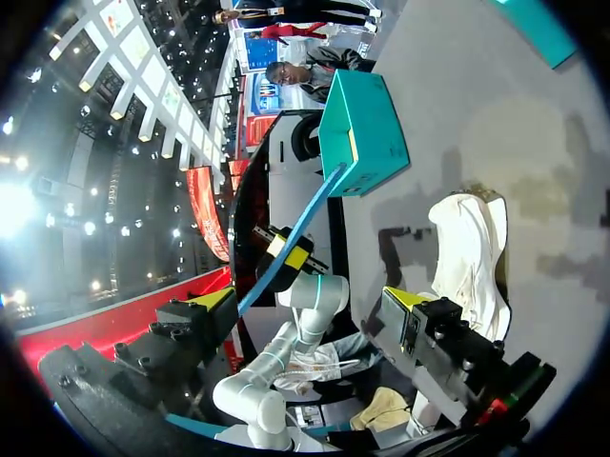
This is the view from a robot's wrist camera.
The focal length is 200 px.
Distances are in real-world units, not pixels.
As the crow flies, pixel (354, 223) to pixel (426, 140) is 0.574 m.
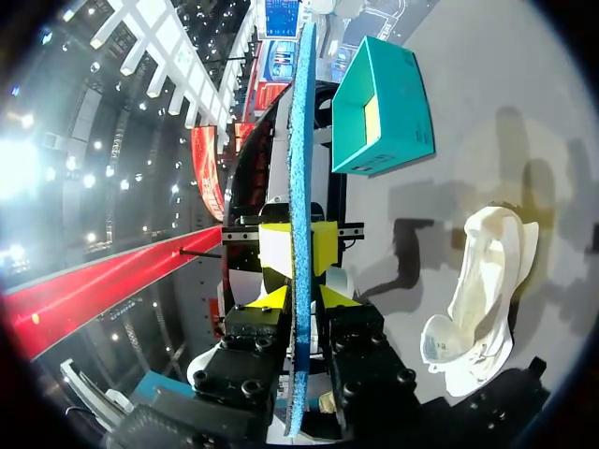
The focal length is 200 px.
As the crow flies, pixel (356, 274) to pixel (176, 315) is 7.557 m.
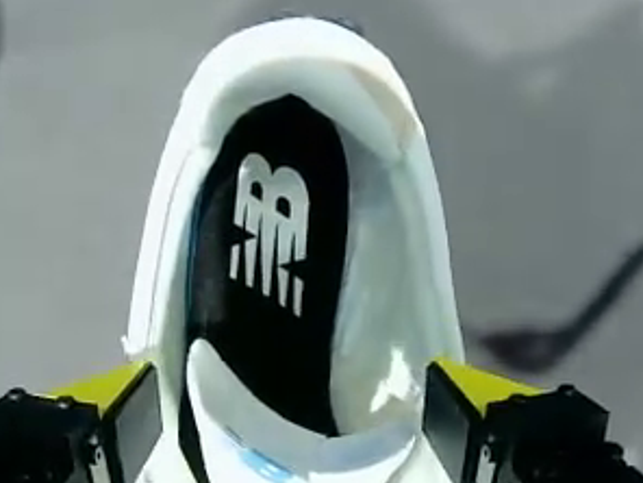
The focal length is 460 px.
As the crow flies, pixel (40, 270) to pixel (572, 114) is 0.279 m.
